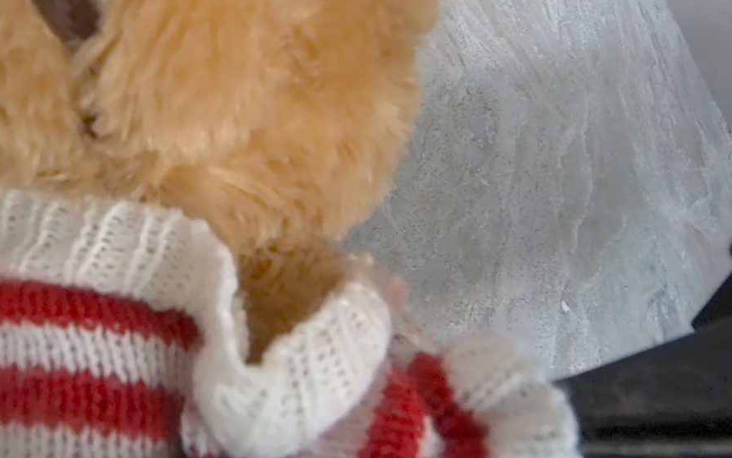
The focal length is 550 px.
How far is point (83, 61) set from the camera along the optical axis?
0.264 feet

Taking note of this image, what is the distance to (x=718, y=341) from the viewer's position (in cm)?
10.8

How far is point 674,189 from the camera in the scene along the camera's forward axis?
51.5 centimetres

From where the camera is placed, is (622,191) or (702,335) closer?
(702,335)

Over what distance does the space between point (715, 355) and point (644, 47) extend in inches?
20.29

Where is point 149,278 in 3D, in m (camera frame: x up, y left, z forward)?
(-0.008, 0.034, 0.083)

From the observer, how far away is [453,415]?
99 mm

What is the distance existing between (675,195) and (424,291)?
1.045 feet

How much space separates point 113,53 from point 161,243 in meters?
0.031

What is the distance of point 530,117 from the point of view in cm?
38.5

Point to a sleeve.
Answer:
[511,451]

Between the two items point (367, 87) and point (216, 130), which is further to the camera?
point (367, 87)

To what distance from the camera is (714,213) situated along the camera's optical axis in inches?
21.95

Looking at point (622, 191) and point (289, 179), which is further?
point (622, 191)

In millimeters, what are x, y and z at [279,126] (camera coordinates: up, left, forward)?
(18, 17, 102)

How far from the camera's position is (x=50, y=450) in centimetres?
7.4

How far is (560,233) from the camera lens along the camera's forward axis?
0.375 metres
